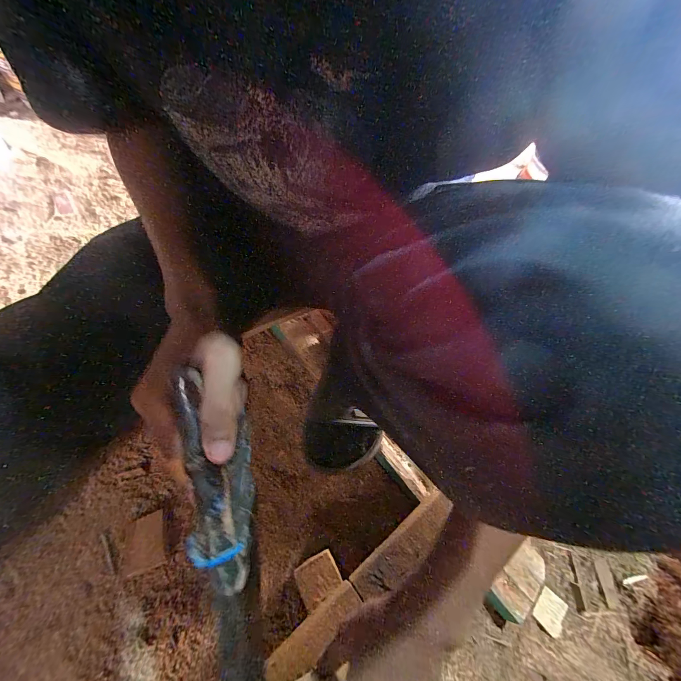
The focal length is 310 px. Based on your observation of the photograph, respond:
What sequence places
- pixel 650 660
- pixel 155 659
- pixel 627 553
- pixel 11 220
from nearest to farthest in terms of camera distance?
1. pixel 155 659
2. pixel 650 660
3. pixel 627 553
4. pixel 11 220

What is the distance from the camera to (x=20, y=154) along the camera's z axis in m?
0.779

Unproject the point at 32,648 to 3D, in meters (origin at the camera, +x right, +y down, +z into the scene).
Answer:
(-0.337, 0.337, 0.336)

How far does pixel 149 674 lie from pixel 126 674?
26 millimetres

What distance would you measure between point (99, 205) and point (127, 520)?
72.5cm

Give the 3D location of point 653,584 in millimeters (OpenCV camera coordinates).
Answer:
(416, 324, 409)

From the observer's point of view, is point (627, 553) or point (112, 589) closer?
point (112, 589)

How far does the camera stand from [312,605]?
13.65 inches

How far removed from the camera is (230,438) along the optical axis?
0.614 feet

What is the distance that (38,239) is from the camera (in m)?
0.673

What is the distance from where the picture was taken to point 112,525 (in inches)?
15.79

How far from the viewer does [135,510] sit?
1.358 ft

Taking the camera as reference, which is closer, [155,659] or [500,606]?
[155,659]

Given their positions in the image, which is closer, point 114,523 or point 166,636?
point 166,636

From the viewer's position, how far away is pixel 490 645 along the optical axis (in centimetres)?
36.2

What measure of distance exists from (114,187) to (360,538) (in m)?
0.959

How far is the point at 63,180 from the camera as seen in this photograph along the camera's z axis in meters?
0.764

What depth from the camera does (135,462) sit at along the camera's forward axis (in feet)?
1.430

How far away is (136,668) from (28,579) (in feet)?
0.551

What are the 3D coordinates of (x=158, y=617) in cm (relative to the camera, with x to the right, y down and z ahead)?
(-20.9, 31.9, 35.4)

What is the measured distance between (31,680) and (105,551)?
0.116m

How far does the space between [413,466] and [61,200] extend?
3.192ft

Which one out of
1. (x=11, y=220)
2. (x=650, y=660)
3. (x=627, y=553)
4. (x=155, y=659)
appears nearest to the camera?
(x=155, y=659)
